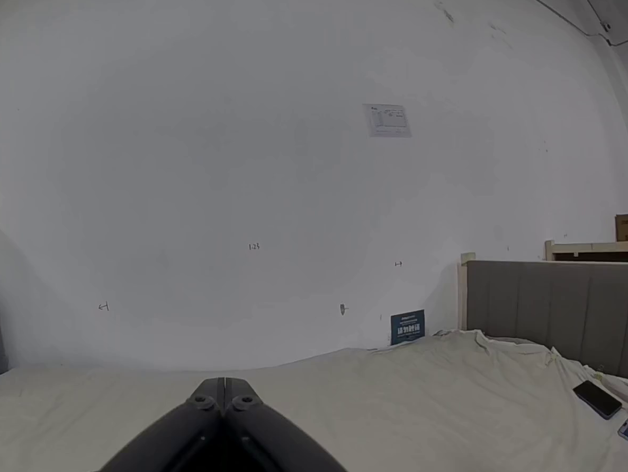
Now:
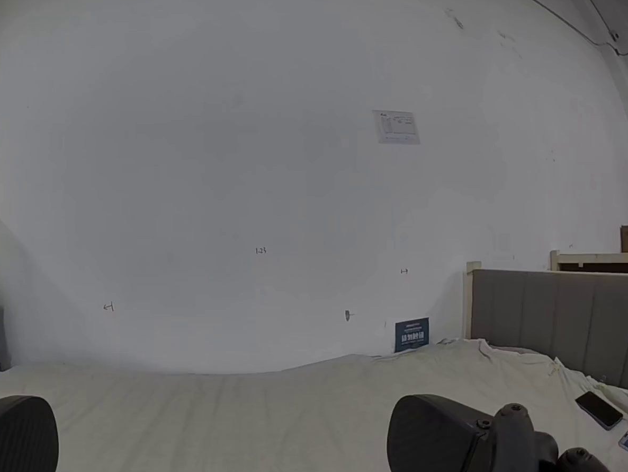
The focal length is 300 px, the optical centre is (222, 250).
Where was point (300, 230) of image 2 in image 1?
[293, 226]
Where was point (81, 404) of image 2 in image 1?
[79, 405]
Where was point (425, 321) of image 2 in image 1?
[421, 313]
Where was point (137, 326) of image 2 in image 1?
[133, 325]
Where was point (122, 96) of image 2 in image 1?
[112, 95]
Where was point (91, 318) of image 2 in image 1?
[87, 319]
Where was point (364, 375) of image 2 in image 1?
[360, 368]
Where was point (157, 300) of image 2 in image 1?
[151, 299]
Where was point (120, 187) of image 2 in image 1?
[112, 187]
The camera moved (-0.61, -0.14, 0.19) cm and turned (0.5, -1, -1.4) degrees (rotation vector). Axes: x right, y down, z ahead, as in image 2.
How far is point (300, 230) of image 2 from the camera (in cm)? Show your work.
Match in image 1: (293, 226)
Lens distortion: small
Corrected for the turn = (293, 226) rotated by (-0.5, 1, 1.4) degrees = (299, 230)
Parallax in x = 299 − 300 = -1 px, too small to triangulate
Depth by eye ≈ 116.2 cm
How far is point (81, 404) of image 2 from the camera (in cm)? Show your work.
Match in image 1: (79, 405)
Lens distortion: too large to triangulate
Depth by eye ≈ 78.7 cm
